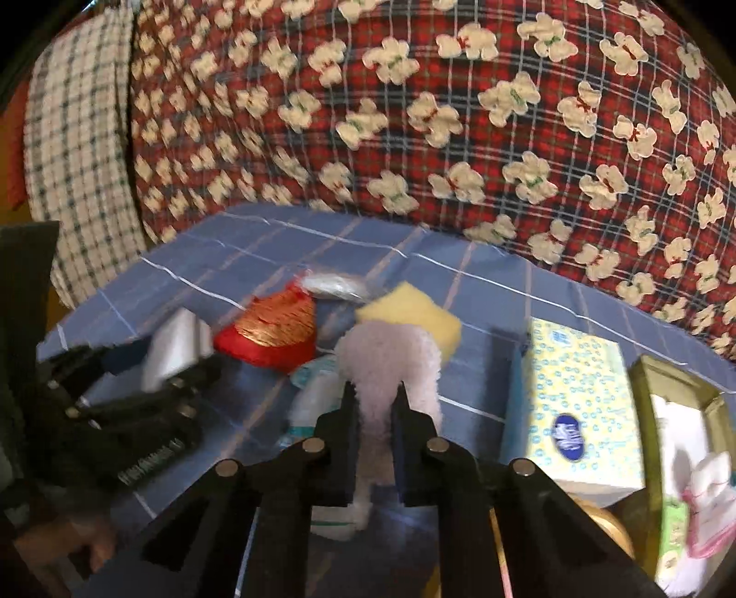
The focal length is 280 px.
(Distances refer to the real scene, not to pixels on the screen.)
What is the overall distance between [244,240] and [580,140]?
47.4 centimetres

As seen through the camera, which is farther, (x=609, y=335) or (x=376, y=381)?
(x=609, y=335)

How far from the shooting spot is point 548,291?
31.3 cm

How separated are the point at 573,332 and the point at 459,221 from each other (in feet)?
0.83

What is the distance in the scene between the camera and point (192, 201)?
57.7cm

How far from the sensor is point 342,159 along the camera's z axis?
1.233ft

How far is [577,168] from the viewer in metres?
0.25

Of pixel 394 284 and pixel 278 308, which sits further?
pixel 394 284

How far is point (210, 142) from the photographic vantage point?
18.35 inches

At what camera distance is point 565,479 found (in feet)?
0.32

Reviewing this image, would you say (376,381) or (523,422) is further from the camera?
(523,422)

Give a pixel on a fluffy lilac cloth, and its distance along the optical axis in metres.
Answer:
(391, 359), 0.118 metres

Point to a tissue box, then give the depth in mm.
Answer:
[579,405], 127 mm

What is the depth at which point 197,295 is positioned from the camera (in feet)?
0.88

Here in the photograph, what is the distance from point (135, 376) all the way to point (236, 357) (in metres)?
0.11

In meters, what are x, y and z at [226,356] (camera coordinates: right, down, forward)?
(-0.119, 0.032, 0.208)

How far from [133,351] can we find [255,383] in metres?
0.10

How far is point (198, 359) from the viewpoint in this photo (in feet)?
0.47

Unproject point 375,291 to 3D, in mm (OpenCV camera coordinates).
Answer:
(3, -20, 228)
